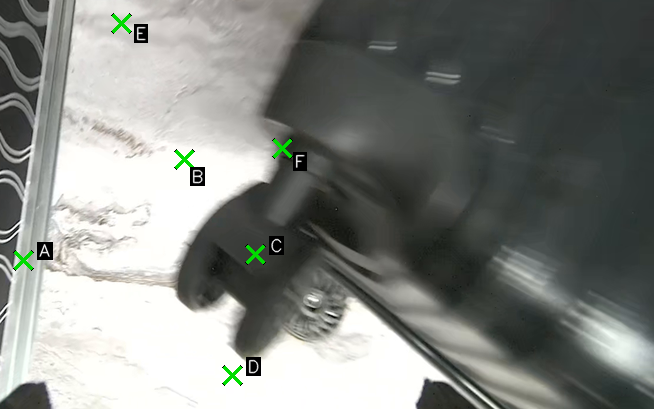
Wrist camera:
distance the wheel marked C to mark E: 0.355 meters
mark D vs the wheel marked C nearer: The wheel marked C
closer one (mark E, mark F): Mark F
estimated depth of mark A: 0.343 meters
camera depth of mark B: 0.343 meters
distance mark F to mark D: 0.233 meters
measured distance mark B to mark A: 0.197 meters
